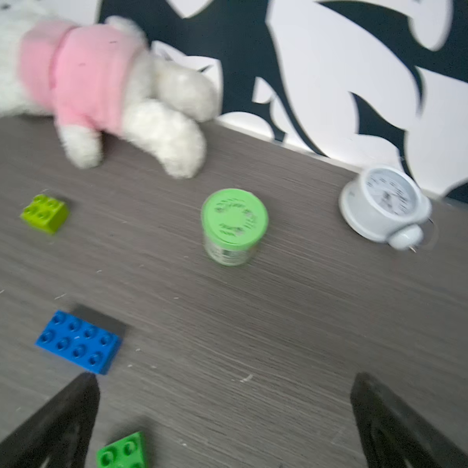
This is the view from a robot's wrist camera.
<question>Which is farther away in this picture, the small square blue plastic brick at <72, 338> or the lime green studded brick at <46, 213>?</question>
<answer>The lime green studded brick</answer>
